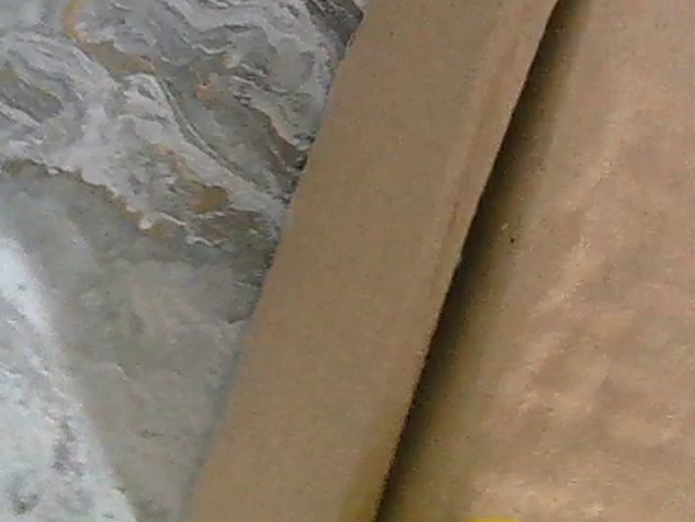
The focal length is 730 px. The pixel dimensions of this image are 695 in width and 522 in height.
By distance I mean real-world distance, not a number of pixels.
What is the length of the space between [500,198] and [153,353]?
0.235ft

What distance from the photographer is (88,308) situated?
12.8cm

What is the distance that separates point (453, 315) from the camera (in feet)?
0.317

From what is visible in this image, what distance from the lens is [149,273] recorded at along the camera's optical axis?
132mm

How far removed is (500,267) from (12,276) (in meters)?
0.081

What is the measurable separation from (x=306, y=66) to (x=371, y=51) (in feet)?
0.051

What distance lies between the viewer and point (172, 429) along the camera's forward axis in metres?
0.139

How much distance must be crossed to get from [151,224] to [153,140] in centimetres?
1.5

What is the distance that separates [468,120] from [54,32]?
71 mm

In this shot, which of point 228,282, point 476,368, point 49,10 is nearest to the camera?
point 476,368

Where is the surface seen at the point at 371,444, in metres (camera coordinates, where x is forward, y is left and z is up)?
(0.092, -0.003, -0.023)

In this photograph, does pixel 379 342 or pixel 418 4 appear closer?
pixel 379 342

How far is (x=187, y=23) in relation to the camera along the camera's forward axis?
12.9cm

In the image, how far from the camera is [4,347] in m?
0.123

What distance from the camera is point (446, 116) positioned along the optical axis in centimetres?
9.9

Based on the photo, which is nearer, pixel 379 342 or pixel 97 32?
pixel 379 342

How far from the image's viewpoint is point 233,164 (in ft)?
0.449

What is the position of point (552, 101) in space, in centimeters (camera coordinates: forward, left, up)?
(10.0, -2.8, 2.1)

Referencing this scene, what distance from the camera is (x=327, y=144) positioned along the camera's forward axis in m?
0.136

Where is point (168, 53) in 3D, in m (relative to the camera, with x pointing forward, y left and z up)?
(0.129, 0.031, 0.036)

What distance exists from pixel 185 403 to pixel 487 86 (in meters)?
0.082

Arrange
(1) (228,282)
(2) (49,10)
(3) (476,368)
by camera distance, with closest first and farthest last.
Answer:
(3) (476,368) → (2) (49,10) → (1) (228,282)
